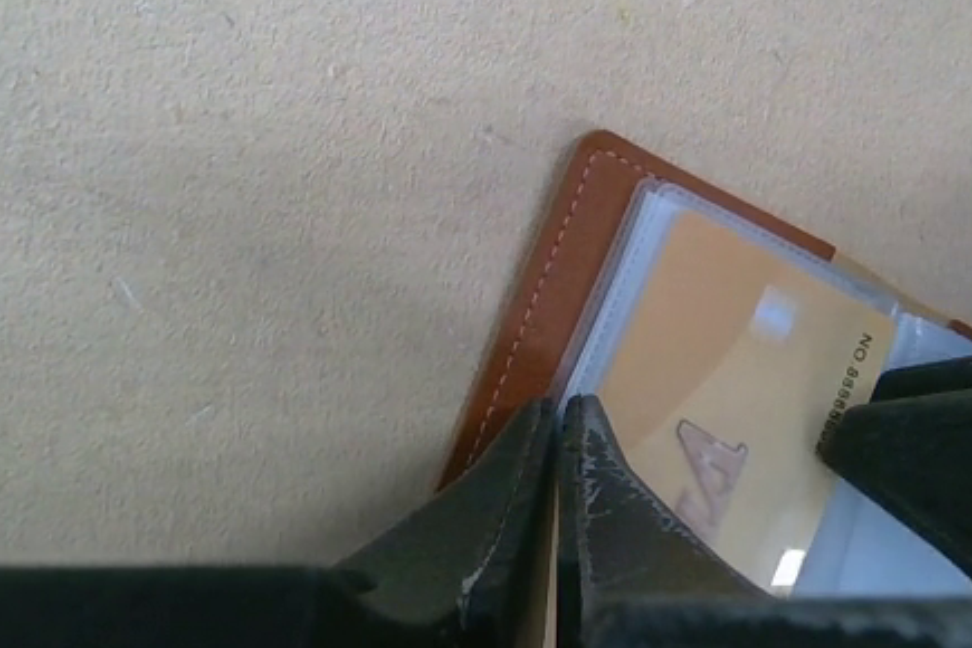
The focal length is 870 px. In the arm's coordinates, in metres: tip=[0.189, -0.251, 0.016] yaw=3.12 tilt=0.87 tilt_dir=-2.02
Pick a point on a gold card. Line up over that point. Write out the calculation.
Gold card: pixel (740, 347)
Spot straight below the gripper: (537, 406)
Gap right in the image ≈ 0.038 m
Gap up in the image ≈ 0.010 m
Image right, in the arm's axes = (cos(yaw), sin(yaw)) = (cos(3.12), sin(3.12)) = (-1.000, 0.022)
Image up, in the arm's axes = (-sin(yaw), cos(yaw)) = (-0.022, -1.000)
Move = gap right × image right + gap up × image up = 0.038 × (-1.000, 0.022) + 0.010 × (-0.022, -1.000) = (-0.038, -0.009) m
Goal = tip + move = (0.189, -0.251) + (-0.038, -0.009) = (0.151, -0.260) m
Distance to move = √((-0.038)² + (-0.009)²) = 0.039 m
Lined up before moving (within 0.02 m)? 0.039 ≥ 0.02, so no
